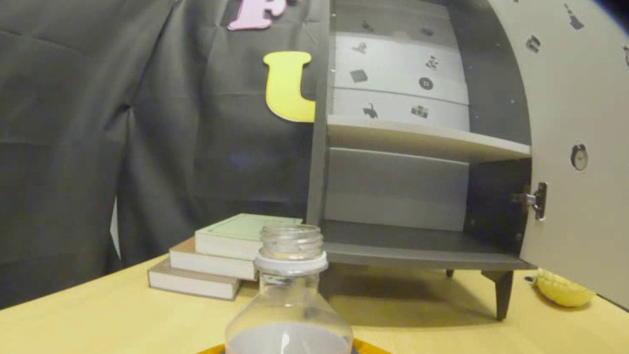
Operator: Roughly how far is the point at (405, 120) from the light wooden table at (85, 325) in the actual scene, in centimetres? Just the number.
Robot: 82.1
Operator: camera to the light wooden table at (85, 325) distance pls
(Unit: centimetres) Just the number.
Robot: 22.0
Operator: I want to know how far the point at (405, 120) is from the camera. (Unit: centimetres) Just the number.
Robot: 67.0
